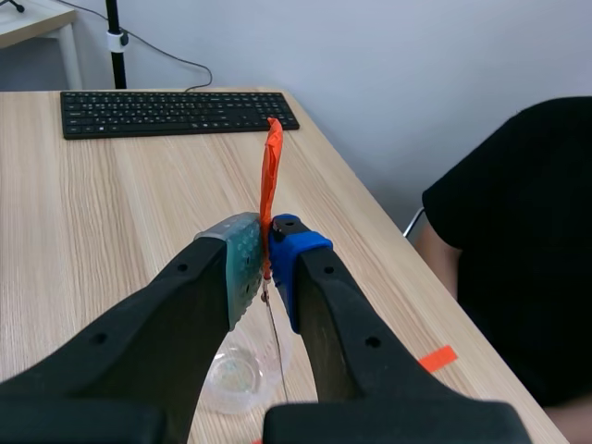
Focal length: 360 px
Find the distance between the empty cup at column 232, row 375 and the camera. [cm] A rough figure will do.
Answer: Approx. 39 cm
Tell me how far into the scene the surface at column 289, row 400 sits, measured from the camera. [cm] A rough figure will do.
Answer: Approx. 39 cm
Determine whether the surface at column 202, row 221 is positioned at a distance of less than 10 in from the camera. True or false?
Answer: False
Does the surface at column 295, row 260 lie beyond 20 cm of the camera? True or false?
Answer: False
